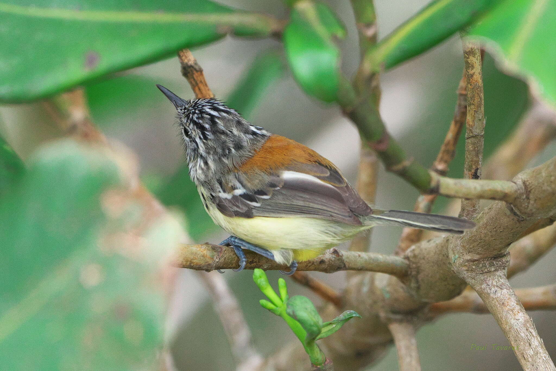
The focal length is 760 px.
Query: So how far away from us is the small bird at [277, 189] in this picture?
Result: Depth: 0.235 meters.
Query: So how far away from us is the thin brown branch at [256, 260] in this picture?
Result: Depth: 0.217 meters.
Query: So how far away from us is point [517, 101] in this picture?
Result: Depth: 0.280 meters.
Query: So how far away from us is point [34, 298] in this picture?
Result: Depth: 0.145 meters.
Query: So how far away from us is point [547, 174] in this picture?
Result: Depth: 0.167 meters.
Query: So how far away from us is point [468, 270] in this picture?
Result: Depth: 0.191 meters.
